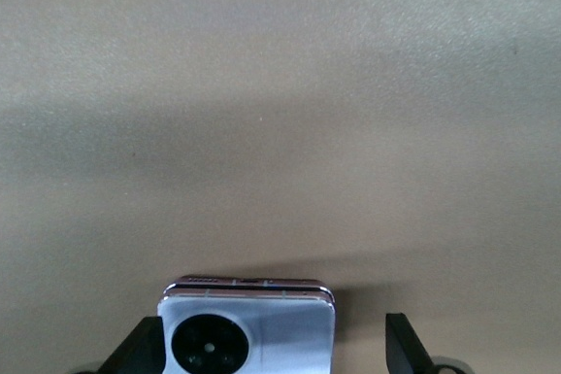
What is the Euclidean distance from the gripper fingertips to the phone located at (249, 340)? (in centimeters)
About 1.6 centimeters from the phone located at (249, 340).
